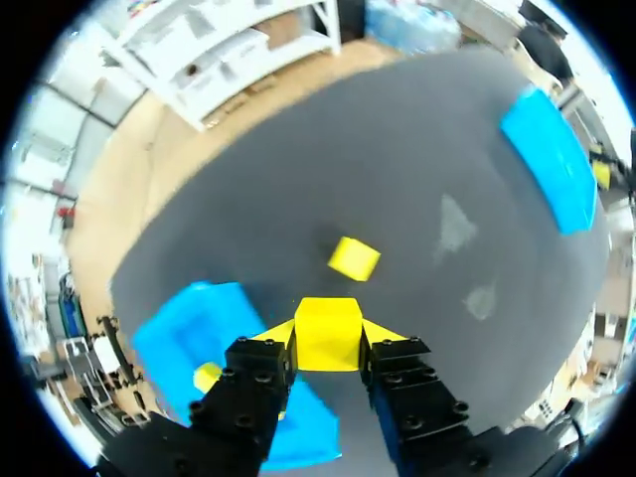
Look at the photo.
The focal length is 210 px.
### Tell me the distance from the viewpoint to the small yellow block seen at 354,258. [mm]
188 millimeters

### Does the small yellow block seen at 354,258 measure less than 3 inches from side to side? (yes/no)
Yes

